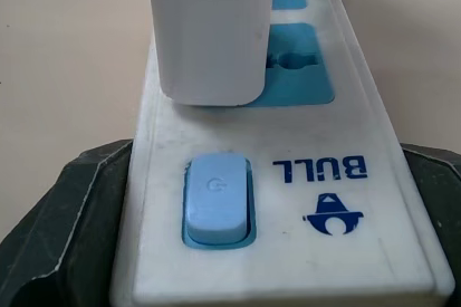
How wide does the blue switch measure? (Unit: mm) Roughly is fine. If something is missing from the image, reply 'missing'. That'd be about 11 millimeters.
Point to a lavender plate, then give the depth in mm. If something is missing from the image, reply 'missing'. missing
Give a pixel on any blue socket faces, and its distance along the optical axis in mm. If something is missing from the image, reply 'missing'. <298, 54>, 108 millimeters
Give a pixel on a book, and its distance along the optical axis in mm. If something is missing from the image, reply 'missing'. missing
